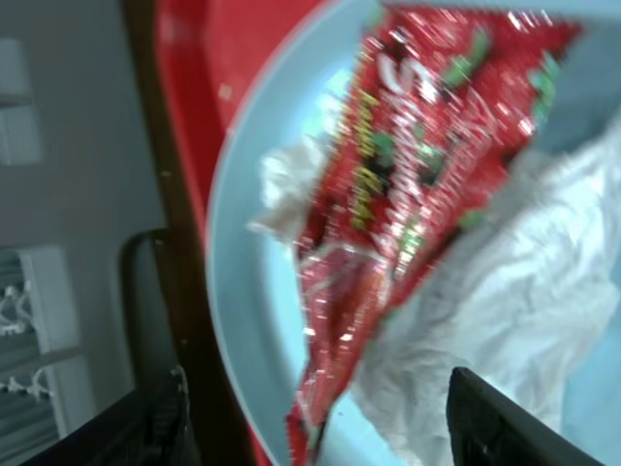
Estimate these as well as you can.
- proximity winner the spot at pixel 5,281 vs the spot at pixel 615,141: the spot at pixel 615,141
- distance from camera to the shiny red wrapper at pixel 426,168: 10.8 centimeters
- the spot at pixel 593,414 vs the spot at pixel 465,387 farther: the spot at pixel 593,414
